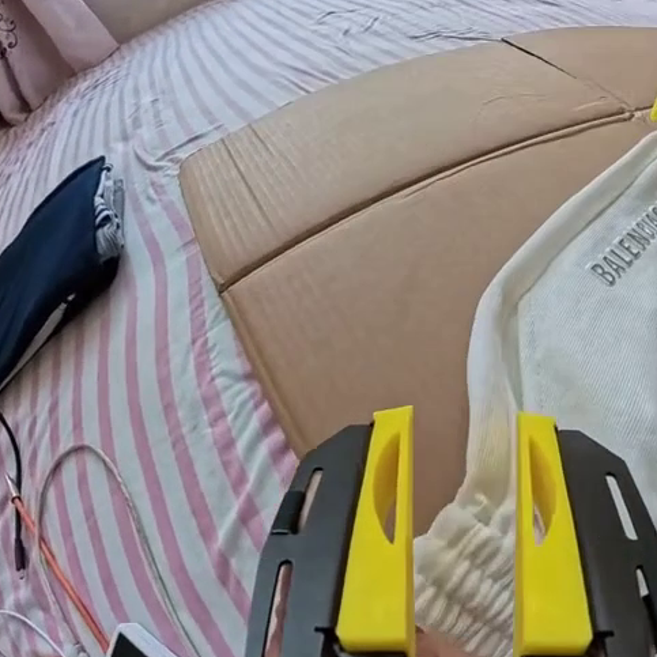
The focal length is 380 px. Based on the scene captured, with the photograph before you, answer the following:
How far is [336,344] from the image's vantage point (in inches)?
11.28

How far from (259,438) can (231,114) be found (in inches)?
20.10

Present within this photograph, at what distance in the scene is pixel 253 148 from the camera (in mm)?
459

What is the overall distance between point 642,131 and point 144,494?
642 millimetres

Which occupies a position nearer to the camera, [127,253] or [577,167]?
[577,167]

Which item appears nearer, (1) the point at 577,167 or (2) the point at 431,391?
(2) the point at 431,391

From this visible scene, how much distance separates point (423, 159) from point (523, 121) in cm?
13.6

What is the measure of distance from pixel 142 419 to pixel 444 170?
352mm

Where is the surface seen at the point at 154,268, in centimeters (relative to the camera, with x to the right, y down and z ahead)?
(-19.3, -7.0, 41.8)

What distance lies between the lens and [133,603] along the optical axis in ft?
0.80

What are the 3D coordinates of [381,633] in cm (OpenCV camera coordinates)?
(0.6, 5.3, 5.3)

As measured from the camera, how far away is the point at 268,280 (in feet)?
1.10

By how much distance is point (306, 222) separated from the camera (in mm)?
361

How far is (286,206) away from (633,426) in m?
0.35

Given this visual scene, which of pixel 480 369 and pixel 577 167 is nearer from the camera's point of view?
pixel 480 369

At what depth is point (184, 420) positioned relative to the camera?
30.4cm

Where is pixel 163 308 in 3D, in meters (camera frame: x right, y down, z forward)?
(-0.163, -0.025, 0.378)

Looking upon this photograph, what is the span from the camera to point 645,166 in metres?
0.31

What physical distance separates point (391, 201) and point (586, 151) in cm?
22.2

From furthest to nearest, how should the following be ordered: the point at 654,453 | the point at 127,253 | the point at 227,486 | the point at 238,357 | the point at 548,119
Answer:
the point at 127,253 → the point at 548,119 → the point at 238,357 → the point at 227,486 → the point at 654,453

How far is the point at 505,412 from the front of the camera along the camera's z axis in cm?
22.1

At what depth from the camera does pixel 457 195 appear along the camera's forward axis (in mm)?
332

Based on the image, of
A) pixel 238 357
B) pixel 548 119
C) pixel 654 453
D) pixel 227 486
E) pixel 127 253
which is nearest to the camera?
pixel 654 453
